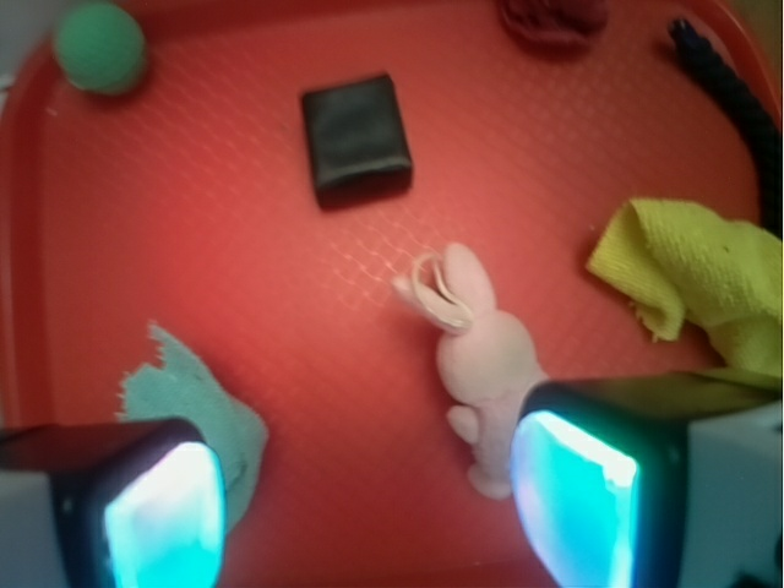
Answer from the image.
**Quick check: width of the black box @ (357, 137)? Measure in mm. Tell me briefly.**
The black box @ (357, 137) is roughly 40 millimeters across.

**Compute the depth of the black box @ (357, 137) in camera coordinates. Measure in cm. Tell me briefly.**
From the lens, the black box @ (357, 137) is about 16.5 centimeters away.

